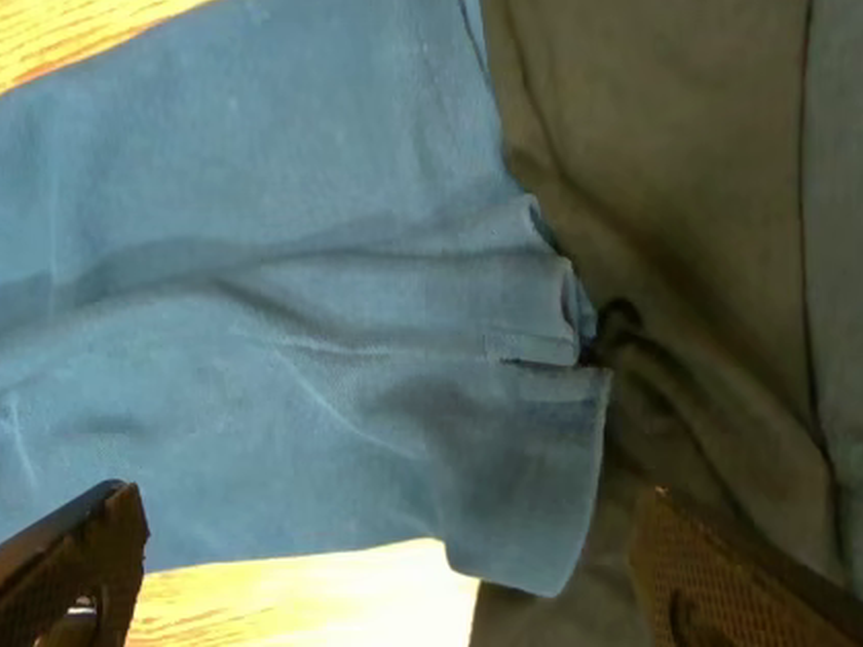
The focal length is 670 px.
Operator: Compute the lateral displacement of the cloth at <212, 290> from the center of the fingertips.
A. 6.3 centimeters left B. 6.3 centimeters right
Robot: A
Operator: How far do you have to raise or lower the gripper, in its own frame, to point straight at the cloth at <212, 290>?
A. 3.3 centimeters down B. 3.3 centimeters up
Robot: A
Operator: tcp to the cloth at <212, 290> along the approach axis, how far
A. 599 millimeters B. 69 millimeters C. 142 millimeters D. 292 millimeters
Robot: C
